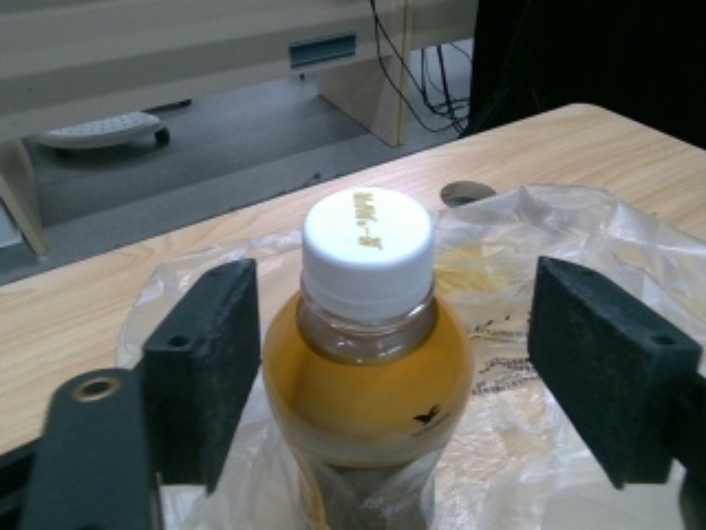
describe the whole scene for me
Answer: A clear bottle of amber liquid with a white cap stands on a crumpled translucent plastic bag on a light wood-grain tabletop, with dark gripper jaws on either side of it. Behind the table there is a grey floor, pale office furniture and some loose black cables.
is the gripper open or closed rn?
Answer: Open, jaws apart.
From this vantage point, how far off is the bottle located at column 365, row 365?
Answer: 4.4 inches.
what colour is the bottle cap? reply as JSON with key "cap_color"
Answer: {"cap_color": "white"}
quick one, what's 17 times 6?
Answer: 17 times 6 is 102.
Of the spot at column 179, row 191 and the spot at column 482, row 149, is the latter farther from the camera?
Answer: Nope.
